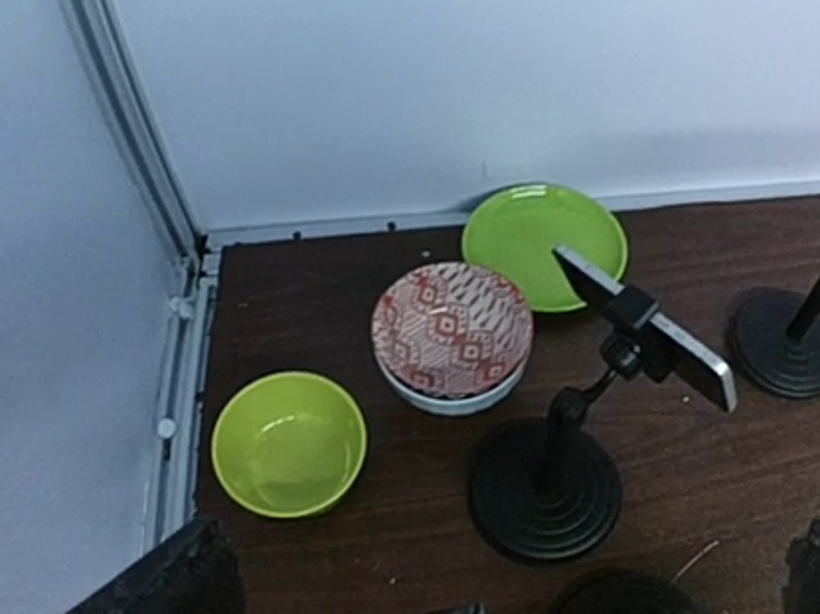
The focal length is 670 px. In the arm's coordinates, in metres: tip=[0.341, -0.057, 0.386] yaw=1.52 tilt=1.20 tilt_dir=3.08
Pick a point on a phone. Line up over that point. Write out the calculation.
Phone: pixel (702, 368)
Going straight down, the gripper lands: below the picture
Gap right in the picture ≈ 0.111 m
Gap up in the picture ≈ 0.165 m
Picture right, in the arm's axes = (cos(yaw), sin(yaw)) = (cos(1.52), sin(1.52)) = (0.051, 0.999)
Picture up, in the arm's axes = (-sin(yaw), cos(yaw)) = (-0.999, 0.051)
Move = gap right × picture right + gap up × picture up = 0.111 × (0.051, 0.999) + 0.165 × (-0.999, 0.051) = (-0.159, 0.119) m
Goal = tip + move = (0.341, -0.057) + (-0.159, 0.119) = (0.182, 0.062) m
Distance to move = √((-0.159)² + 0.119²) = 0.199 m
Lined up before the move (within 0.02 m)? 0.199 ≥ 0.02, so no
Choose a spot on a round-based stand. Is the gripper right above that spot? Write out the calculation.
Round-based stand: pixel (540, 492)
Going straight down, the gripper lands: below the picture
Gap right in the picture ≈ 0.028 m
Gap up in the picture ≈ 0.151 m
Picture right, in the arm's axes = (cos(yaw), sin(yaw)) = (cos(1.52), sin(1.52)) = (0.051, 0.999)
Picture up, in the arm's axes = (-sin(yaw), cos(yaw)) = (-0.999, 0.051)
Move = gap right × picture right + gap up × picture up = 0.028 × (0.051, 0.999) + 0.151 × (-0.999, 0.051) = (-0.149, 0.036) m
Goal = tip + move = (0.341, -0.057) + (-0.149, 0.036) = (0.192, -0.021) m
Distance to move = √((-0.149)² + 0.036²) = 0.153 m
Lined up (within 0.02 m)? 0.153 ≥ 0.02, so no
